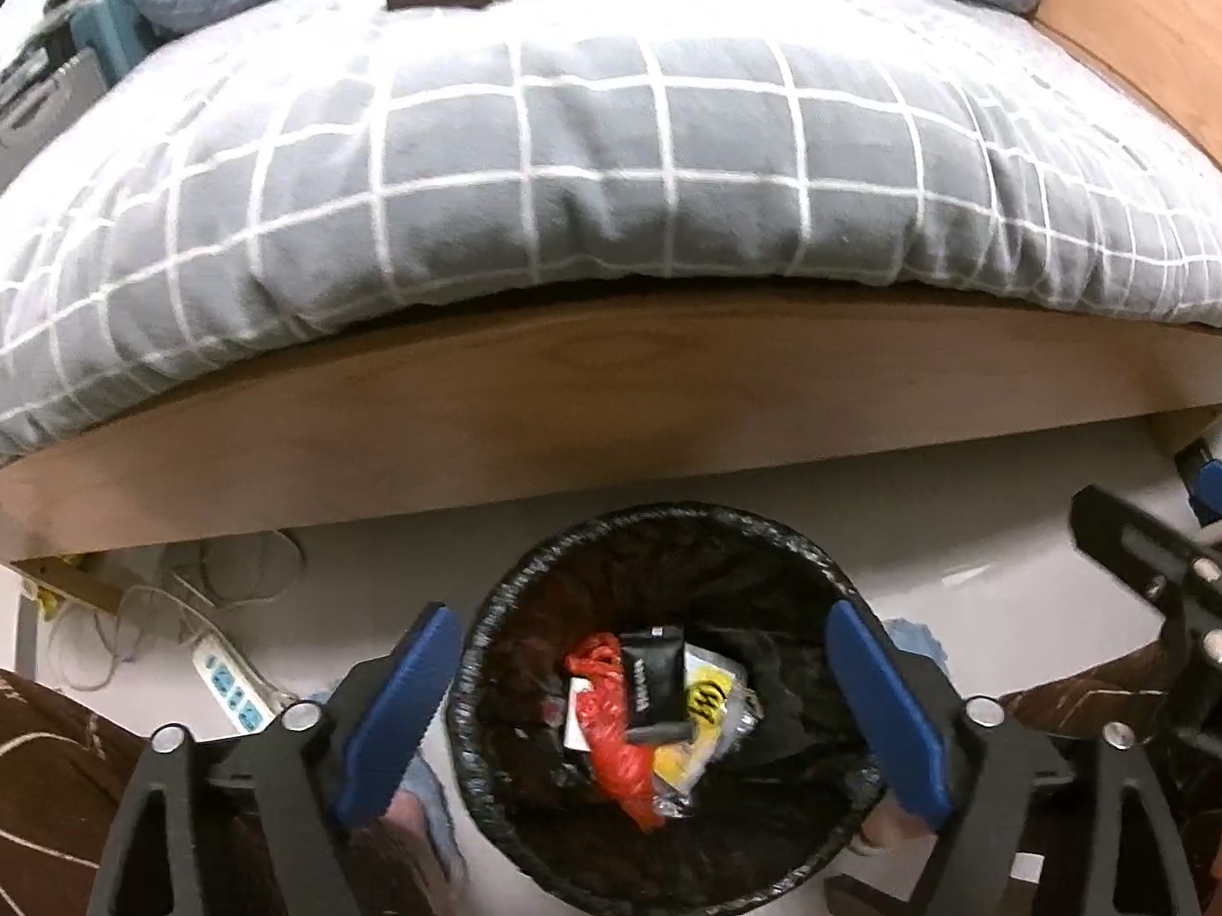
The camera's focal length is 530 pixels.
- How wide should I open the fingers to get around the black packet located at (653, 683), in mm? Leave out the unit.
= 50
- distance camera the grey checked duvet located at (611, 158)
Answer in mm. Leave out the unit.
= 146
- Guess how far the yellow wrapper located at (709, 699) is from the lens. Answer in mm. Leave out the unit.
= 433
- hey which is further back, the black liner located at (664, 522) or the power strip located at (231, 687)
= power strip
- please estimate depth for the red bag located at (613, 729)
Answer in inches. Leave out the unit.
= 16.2
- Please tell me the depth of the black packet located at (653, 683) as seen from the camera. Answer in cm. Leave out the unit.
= 43.2
